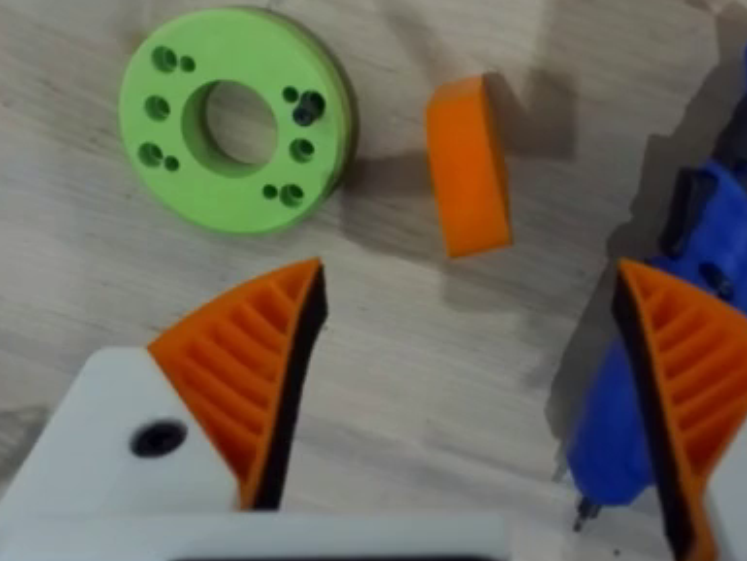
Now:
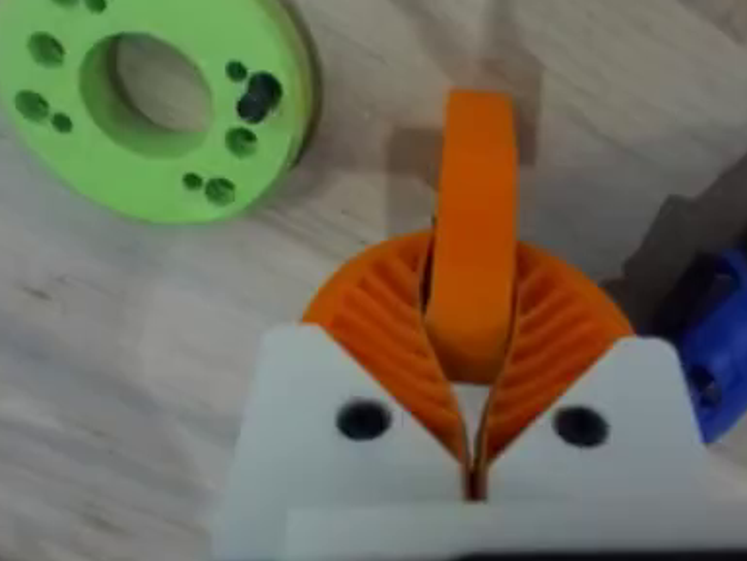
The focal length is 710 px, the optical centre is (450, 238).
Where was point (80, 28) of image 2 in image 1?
[179, 85]
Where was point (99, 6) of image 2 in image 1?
[191, 67]
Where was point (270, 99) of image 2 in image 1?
[317, 108]
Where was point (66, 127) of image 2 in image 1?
[175, 166]
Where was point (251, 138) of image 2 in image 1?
[309, 149]
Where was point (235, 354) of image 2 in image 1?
[324, 357]
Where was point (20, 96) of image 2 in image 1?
[141, 149]
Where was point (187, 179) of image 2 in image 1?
[266, 190]
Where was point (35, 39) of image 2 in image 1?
[149, 102]
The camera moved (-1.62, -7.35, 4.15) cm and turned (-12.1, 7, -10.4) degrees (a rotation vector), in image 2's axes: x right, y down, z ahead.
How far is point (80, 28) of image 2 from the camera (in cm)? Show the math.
Match in image 1: (179, 85)
Lens distortion: small
Without the rotation = (179, 85) rotated by (12.1, -7, 10.4) degrees = (99, -159)
Parallax in y = -159 - 28 = -187 px
Pixels from centre = -159 - 238 = -397 px
Depth = (focal length × move down - pixels from centre × move ahead) / parallax = (710 × (-7.35) - (-397) × 4.15) / (-187) = (-5218.5 - (-1647.55)) / (-187) = -3570.95 / (-187) = 19.1 cm
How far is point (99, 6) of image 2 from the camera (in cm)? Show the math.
Match in image 1: (191, 67)
Lens distortion: small
Without the rotation = (191, 67) rotated by (12.1, -7, 10.4) degrees = (115, -178)
Parallax in y = -178 - 6 = -184 px
Pixels from centre = -178 - 238 = -416 px
Depth = (focal length × move down - pixels from centre × move ahead) / parallax = (710 × (-7.35) - (-416) × 4.15) / (-184) = (-5218.5 - (-1726.4)) / (-184) = -3492.1 / (-184) = 19.0 cm
